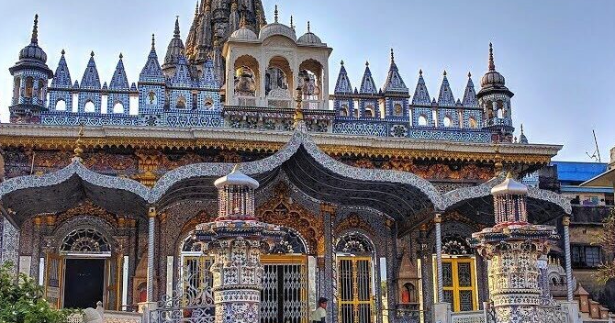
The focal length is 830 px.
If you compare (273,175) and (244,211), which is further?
(273,175)

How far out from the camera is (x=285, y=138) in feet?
60.8

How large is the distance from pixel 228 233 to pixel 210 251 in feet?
1.29

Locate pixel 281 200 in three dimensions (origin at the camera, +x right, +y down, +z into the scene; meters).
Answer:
(-0.60, 0.91, 19.28)

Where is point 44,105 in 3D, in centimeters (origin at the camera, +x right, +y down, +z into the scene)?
(-589, -124, 1894)

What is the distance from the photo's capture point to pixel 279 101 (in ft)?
65.2

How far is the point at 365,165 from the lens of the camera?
19.3 m

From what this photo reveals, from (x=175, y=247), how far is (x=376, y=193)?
4.69 m

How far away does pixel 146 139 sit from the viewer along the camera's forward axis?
18157mm

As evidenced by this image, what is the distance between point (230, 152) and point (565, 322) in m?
7.99

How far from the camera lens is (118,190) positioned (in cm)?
1667

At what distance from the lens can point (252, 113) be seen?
19.4 metres

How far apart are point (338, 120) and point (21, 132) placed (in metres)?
7.07

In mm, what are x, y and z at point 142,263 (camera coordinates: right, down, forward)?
(-3631, 2262, 18465)

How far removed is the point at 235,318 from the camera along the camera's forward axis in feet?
34.4

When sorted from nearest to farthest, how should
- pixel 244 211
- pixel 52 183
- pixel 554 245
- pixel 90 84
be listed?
pixel 244 211 → pixel 52 183 → pixel 90 84 → pixel 554 245

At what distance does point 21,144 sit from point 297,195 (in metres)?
6.16

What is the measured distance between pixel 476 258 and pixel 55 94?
1049 centimetres

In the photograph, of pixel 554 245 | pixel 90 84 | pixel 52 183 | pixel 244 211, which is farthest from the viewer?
pixel 554 245

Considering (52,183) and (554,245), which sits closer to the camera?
(52,183)

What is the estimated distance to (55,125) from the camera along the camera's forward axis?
1837 centimetres

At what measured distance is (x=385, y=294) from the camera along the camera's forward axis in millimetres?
19209

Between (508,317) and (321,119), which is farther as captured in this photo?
(321,119)
